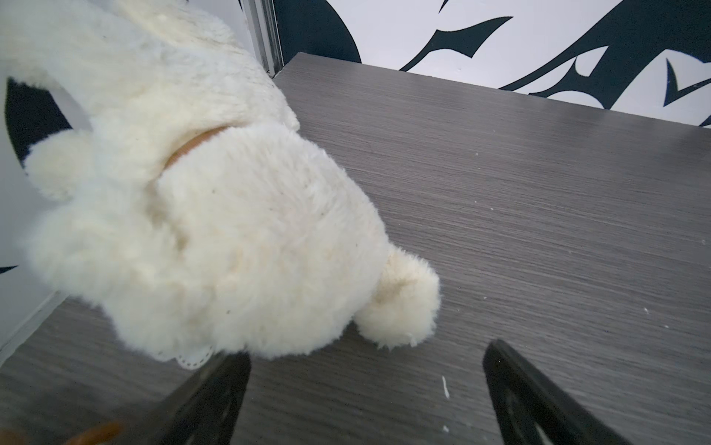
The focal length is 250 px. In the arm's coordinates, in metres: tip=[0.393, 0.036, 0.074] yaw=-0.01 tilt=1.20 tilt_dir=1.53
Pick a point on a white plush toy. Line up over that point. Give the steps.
White plush toy: at (211, 229)
Going straight down, the gripper lands at: (353, 387)
Gap right in the picture: about -0.053 m
Gap up in the picture: about 0.026 m
Picture right, in the arm's axes = (cos(yaw), sin(yaw)) = (cos(-0.01), sin(-0.01)) = (1.000, -0.010)
Picture up, in the arm's axes = (-sin(yaw), cos(yaw)) = (0.010, 1.000)
Move = gap right * picture right + gap up * picture up = -0.053 * (1.000, -0.010) + 0.026 * (0.010, 1.000) = (-0.053, 0.027) m
Target = tip + move = (0.393, 0.036) + (-0.053, 0.027) = (0.340, 0.063) m
Distance to move = sqrt((-0.053)^2 + 0.027^2) = 0.059 m
Lined up before moving (within 0.02 m)? 0.059 >= 0.02, so no
